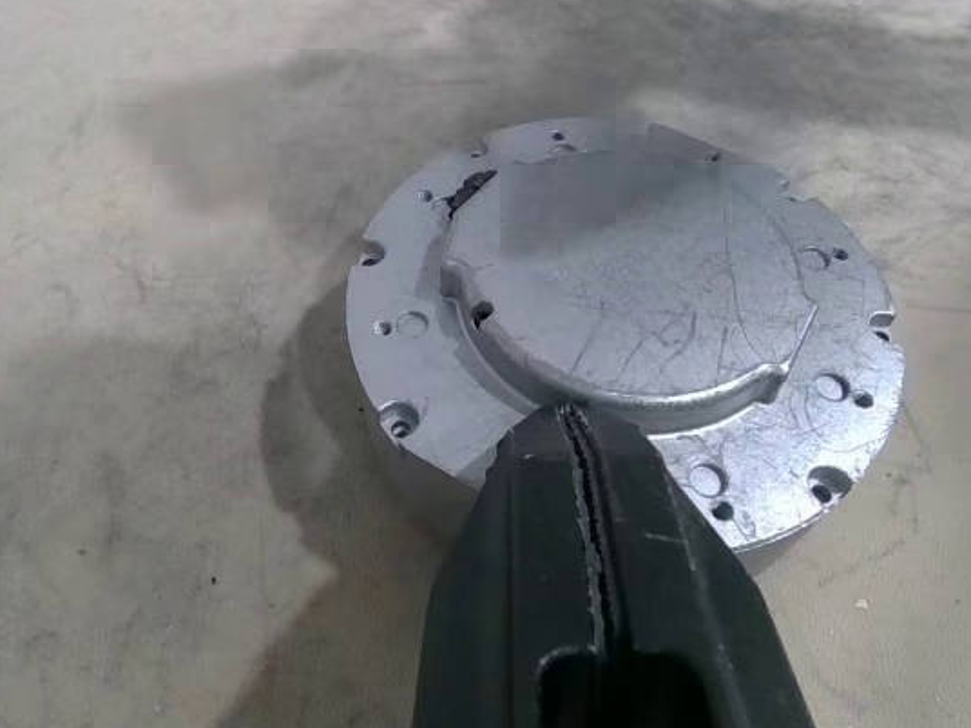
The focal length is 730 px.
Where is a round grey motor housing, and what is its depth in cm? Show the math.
Position in the image: (634, 272)
Edge pixels: (347, 311), (901, 352)
Size in the image = sqrt((901 - 347)^2 + (352 - 311)^2) = 556 px
True size: about 8.9 cm
Distance from the camera = focal length * true size / size in the image = 730 * 8.9 / 556 = 11.7 cm
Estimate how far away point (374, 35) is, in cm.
22.6
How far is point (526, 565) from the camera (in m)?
0.064
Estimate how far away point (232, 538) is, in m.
0.128
